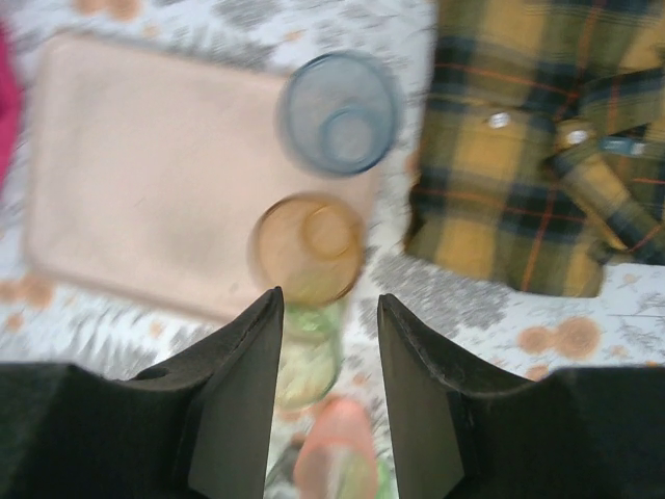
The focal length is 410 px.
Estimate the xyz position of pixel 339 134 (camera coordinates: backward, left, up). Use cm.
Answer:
(-27.6, -0.3, 7.6)

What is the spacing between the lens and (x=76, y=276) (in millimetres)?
472

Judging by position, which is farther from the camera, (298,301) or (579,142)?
(579,142)

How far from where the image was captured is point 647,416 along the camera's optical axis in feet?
0.11

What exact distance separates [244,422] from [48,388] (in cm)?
5.7

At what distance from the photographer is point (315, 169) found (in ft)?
0.93

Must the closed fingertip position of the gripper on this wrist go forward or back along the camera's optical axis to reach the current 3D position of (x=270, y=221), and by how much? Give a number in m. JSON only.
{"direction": "forward", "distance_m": 0.147}

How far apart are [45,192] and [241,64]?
0.880 feet

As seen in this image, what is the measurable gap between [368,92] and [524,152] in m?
0.17

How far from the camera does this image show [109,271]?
1.530 feet

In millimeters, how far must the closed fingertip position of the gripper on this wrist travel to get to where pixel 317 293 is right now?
152

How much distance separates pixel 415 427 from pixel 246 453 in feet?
0.12

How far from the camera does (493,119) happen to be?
0.37 metres

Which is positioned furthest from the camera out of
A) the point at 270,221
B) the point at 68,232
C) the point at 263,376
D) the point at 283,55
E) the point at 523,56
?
the point at 68,232

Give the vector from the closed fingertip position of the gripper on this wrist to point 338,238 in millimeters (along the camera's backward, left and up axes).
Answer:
(-142, -4, 26)

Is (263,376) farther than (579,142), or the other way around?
(579,142)

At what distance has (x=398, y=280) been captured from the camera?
0.43 metres

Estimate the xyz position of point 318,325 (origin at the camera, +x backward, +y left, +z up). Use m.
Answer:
(-0.305, 0.012, -0.058)

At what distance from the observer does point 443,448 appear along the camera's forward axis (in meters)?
0.06

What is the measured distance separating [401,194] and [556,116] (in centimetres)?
15.8

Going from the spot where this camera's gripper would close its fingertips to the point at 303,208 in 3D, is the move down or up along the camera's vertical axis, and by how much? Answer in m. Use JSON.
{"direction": "up", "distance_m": 0.047}

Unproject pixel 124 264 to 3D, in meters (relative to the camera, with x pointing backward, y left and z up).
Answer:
(-0.463, 0.240, -0.019)

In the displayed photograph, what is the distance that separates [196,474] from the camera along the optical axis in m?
0.06

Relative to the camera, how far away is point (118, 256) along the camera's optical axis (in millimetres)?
462

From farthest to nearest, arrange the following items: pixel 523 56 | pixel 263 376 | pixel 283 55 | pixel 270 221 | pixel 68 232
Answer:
pixel 68 232, pixel 283 55, pixel 523 56, pixel 270 221, pixel 263 376

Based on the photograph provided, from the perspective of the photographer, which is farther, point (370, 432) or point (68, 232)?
point (68, 232)

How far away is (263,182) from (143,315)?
213 mm
